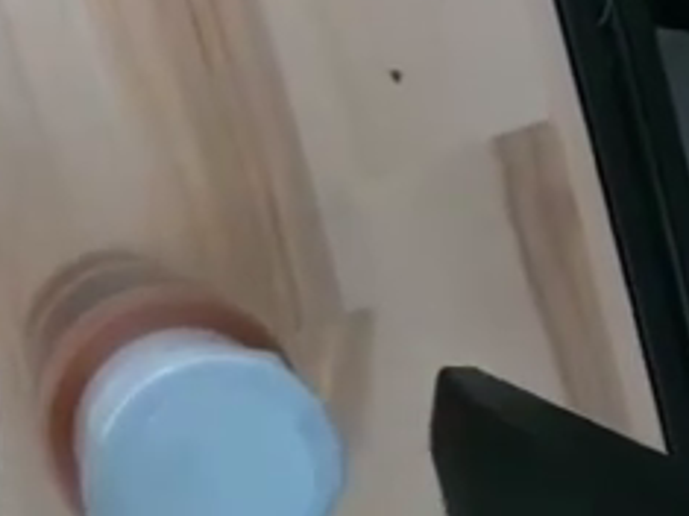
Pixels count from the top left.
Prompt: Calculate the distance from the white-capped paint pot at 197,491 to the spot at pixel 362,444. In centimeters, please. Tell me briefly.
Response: Around 11.8 cm, point to point.

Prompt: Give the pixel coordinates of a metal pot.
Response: There isn't a metal pot in this view.

